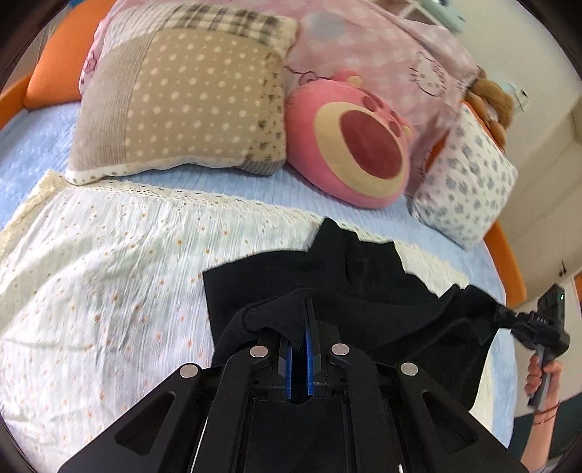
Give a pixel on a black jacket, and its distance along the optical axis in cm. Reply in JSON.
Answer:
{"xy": [360, 277], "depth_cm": 33.8}

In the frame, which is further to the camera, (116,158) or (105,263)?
(116,158)

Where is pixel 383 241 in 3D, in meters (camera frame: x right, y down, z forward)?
(0.175, -0.017, 0.407)

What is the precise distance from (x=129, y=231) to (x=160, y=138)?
134mm

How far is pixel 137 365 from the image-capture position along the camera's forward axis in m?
0.18

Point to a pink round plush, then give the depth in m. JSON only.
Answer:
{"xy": [353, 146], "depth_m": 0.355}

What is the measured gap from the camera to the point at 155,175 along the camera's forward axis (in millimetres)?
304

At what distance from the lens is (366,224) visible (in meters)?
0.46

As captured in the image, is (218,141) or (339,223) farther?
(339,223)

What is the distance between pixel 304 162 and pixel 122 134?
0.32 meters

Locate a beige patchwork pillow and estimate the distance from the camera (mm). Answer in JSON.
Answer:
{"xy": [182, 95], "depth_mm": 219}

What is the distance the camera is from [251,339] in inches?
3.96

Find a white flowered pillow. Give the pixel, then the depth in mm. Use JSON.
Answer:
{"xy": [469, 182], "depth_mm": 464}

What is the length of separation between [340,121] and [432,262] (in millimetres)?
407

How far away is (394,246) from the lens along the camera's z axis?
406 mm

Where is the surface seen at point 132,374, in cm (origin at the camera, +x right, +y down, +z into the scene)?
(-17.4, 13.6, 16.9)

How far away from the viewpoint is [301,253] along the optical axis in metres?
0.32

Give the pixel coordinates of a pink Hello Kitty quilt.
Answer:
(382, 55)

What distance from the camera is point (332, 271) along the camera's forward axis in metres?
0.32

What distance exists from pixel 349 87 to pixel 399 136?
14.8 cm

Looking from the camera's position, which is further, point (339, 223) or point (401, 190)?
point (401, 190)

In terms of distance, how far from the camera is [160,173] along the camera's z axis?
311mm

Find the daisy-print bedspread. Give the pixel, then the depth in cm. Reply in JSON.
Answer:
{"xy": [109, 262], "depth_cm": 20.6}
